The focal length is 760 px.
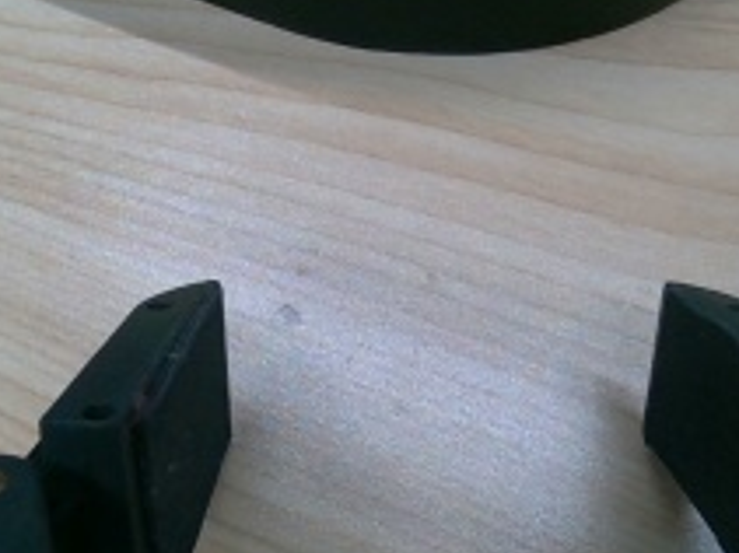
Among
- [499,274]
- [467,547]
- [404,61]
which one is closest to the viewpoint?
[467,547]

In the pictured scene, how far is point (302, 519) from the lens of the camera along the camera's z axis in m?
0.100

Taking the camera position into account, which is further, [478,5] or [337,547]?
[478,5]

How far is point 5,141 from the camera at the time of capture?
13.5 centimetres

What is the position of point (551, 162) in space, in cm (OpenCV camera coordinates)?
(3.1, -1.9, 13.1)

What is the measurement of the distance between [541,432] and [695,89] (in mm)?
75

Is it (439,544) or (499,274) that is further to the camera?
(499,274)

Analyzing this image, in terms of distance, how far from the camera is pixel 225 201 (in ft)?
0.420

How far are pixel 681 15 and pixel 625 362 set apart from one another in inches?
3.09

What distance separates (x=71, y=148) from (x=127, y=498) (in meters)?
0.088

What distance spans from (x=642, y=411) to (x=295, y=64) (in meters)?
0.087

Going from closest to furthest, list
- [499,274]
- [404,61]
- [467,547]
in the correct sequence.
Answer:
[467,547] → [499,274] → [404,61]

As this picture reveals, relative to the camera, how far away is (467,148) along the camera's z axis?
13.3 cm

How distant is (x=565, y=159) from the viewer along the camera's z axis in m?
0.132

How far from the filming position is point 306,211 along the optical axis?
0.415 feet

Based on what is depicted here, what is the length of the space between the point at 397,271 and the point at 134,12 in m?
0.079

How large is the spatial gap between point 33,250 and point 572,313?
0.282 feet

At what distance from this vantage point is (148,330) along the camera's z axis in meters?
0.080

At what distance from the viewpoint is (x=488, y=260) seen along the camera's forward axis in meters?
0.121

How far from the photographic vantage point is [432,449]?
105 millimetres

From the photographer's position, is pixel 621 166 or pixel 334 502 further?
pixel 621 166

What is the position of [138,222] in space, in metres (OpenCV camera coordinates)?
(-0.038, -0.009, 0.126)

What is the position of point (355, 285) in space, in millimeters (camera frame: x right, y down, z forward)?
(-2, 1, 119)
